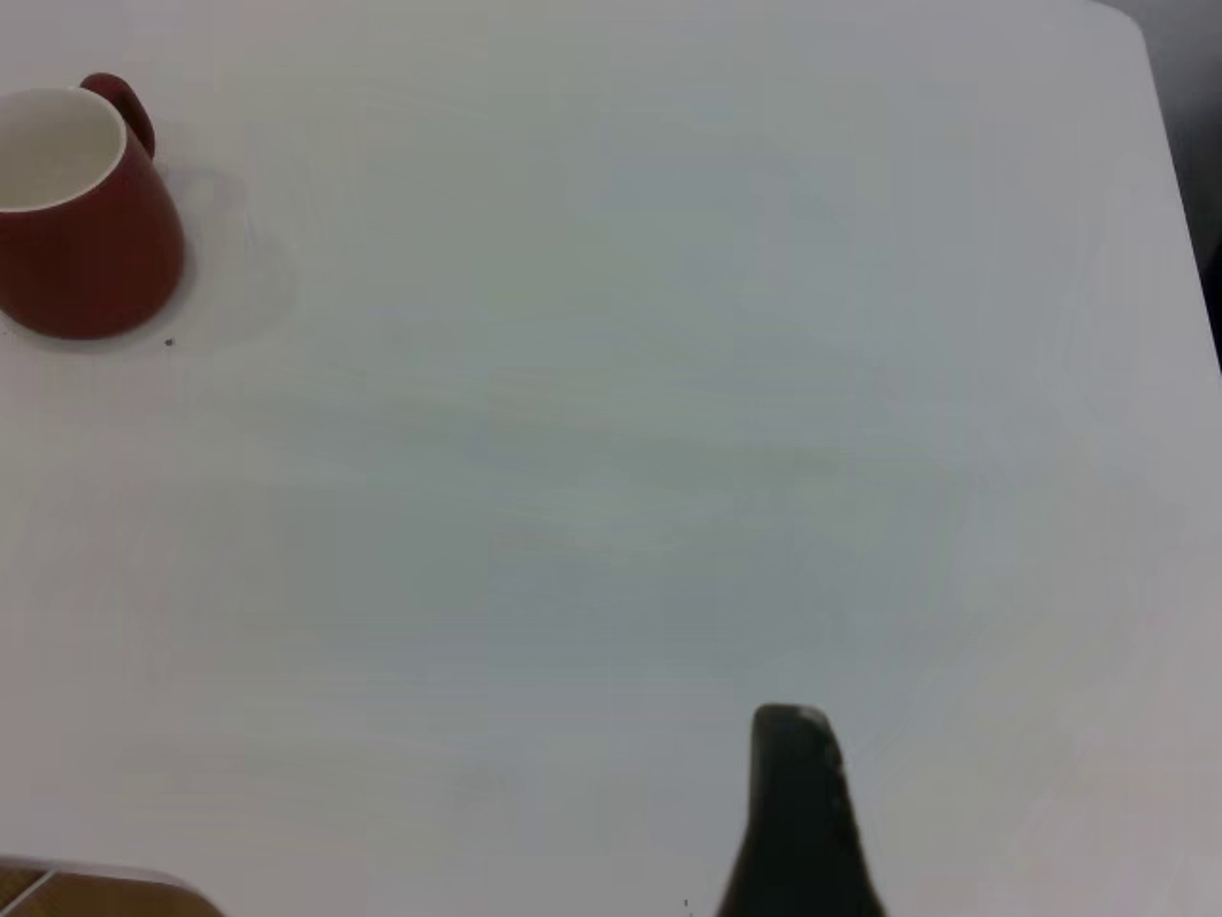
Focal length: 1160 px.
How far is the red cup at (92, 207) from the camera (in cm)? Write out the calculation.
Physical size ≈ 12.4 cm
Endpoints: (92, 75), (92, 339)
Apparent size = 339 - 75 = 264 px
Depth = focal length × physical size / apparent size = 1160 × 12.4 / 264 = 54.5 cm
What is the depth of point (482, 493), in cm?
52.9
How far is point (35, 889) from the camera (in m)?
0.440
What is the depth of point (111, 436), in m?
0.538
